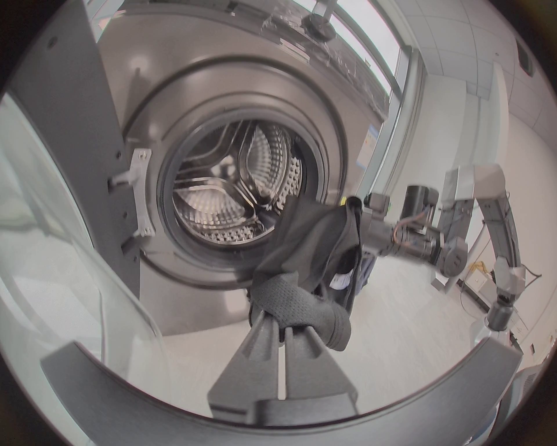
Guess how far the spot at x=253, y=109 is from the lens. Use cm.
From where the picture was taken, the spot at x=253, y=109 is about 17.9 centimetres away.
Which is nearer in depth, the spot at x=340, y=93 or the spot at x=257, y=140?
Of the spot at x=340, y=93 and the spot at x=257, y=140, the one in front from the camera's view is the spot at x=340, y=93.
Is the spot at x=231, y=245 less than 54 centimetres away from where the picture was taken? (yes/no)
Yes.
